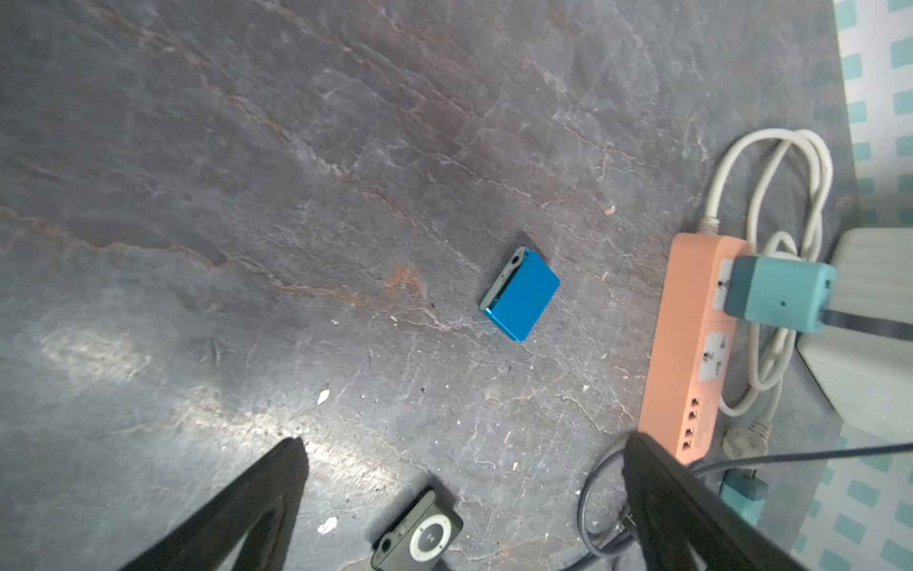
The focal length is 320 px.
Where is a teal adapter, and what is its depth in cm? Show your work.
Position in the image: (781, 290)
Edges: (772, 325), (786, 259)
Size in pixels = √((786 - 772)² + (325 - 259)²) = 67 px
True size ≈ 4.0 cm
Depth = focal length × true size / size in pixels = 320 × 4.0 / 67 = 19.1 cm
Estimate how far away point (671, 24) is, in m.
0.201
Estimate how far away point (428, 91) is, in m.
0.136
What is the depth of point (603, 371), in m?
0.221
